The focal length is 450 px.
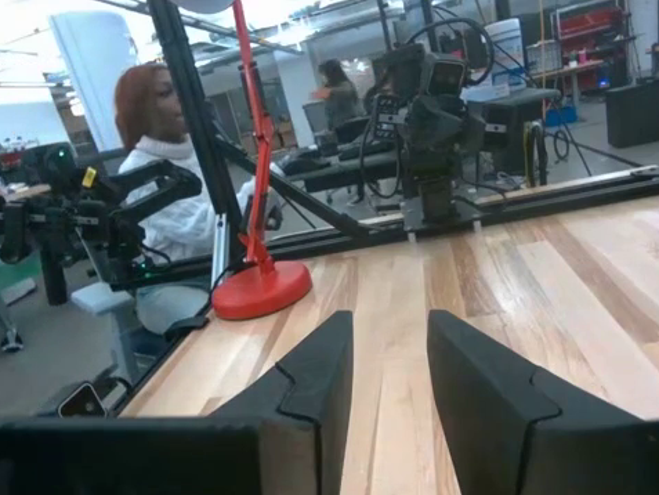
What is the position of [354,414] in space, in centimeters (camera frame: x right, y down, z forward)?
(2.1, 14.0, 37.8)

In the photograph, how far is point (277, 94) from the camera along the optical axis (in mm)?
4940

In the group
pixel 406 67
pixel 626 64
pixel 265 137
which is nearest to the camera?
pixel 406 67

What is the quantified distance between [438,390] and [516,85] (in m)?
1.52

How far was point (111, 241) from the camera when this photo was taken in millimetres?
827

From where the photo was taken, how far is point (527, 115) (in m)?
1.19

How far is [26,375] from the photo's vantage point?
8.435ft

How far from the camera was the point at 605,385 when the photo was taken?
1.088 ft

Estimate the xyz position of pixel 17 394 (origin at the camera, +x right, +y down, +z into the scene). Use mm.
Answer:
(-1612, 760, 2376)

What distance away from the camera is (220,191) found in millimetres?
774

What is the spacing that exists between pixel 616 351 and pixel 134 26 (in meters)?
4.19

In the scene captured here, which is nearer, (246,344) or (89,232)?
(246,344)

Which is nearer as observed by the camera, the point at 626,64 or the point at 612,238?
the point at 612,238

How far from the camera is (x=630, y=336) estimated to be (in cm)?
37.8

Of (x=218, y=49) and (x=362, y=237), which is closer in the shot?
(x=362, y=237)

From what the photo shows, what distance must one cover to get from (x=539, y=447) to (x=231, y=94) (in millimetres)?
4644

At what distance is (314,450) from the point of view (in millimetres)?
57

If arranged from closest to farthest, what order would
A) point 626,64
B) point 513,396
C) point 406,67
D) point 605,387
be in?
point 513,396, point 605,387, point 406,67, point 626,64

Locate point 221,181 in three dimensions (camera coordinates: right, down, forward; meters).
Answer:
(-0.181, -0.111, 0.770)

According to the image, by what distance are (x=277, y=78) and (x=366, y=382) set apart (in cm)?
491.9

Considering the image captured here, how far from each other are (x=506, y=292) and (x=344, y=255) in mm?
313

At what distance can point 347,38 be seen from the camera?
4.83 meters

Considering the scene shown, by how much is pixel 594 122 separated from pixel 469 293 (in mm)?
5333
